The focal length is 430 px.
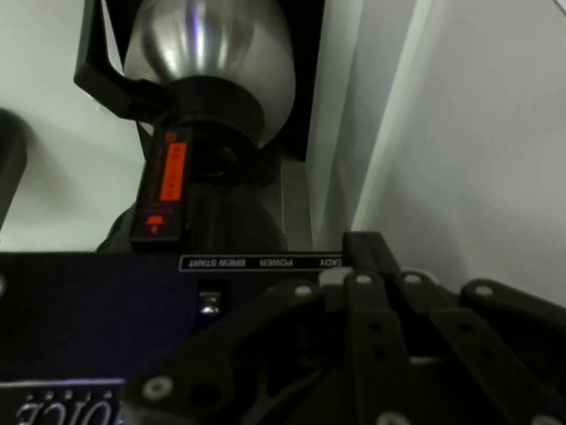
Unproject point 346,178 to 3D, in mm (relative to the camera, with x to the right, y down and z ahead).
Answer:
(81, -43, 551)

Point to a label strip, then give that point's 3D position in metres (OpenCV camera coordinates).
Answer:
(276, 261), at (-0.003, 0.023, 0.204)

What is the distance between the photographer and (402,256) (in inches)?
15.36

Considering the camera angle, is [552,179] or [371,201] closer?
[552,179]

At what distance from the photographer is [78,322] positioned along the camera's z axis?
181 mm

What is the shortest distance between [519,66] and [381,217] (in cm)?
23.9

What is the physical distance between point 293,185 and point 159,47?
0.732 feet

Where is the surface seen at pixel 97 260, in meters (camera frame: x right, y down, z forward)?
(-0.086, 0.022, 0.200)

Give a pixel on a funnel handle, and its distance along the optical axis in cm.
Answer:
[164,189], 21.9 cm

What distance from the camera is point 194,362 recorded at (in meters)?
0.092

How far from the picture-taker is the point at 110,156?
0.612 meters

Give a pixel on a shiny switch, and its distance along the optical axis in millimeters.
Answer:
[210,303], 189 millimeters

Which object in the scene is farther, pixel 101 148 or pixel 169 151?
pixel 101 148

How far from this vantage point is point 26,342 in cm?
17.5

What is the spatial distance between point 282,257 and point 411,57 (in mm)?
222

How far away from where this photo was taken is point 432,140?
1.047ft

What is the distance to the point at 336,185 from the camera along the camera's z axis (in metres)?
0.611

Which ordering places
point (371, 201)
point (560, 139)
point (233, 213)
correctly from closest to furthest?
point (560, 139) → point (233, 213) → point (371, 201)

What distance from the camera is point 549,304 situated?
115mm

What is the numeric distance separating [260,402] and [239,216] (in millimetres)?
191

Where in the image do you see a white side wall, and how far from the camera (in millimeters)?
(492, 148), 243 millimeters
